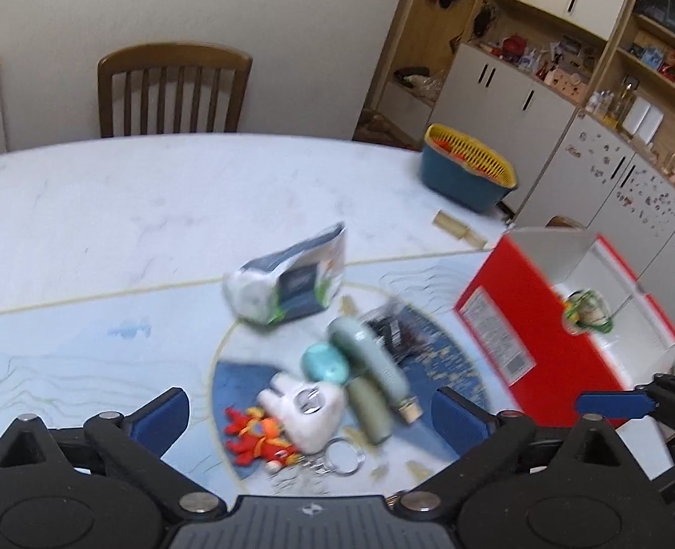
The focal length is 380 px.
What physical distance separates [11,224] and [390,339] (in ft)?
1.364

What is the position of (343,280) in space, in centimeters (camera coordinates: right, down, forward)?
(0.6, 0.6, 38.4)

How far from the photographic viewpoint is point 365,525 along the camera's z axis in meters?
0.050

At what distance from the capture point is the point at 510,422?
0.092 m

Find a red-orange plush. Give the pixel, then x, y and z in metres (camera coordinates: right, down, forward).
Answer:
[260,439], at (-0.050, 0.108, 0.228)

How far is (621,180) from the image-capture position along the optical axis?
1.525 m

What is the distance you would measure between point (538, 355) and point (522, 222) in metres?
2.100

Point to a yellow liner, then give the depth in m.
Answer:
[469, 172], 0.531 m

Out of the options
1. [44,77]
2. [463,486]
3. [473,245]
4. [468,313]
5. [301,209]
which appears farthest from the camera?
[44,77]

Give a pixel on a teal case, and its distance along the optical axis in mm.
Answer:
[325,363], 279 mm

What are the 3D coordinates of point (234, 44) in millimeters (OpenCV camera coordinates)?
(-307, -735, 1004)

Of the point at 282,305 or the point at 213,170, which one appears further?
the point at 213,170

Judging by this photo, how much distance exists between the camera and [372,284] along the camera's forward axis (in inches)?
15.53

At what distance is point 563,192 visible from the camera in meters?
1.852

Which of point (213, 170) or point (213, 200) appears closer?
point (213, 200)

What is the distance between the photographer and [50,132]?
865 millimetres

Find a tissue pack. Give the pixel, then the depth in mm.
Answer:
(290, 288), 312 mm

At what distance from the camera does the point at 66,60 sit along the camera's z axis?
0.747m

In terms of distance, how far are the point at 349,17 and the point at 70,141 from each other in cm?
101.8

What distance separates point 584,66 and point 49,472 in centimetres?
278.6

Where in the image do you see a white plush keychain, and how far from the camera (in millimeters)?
(310, 414), 240 millimeters

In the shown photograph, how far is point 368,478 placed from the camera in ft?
0.796

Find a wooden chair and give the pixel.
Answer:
(179, 55)
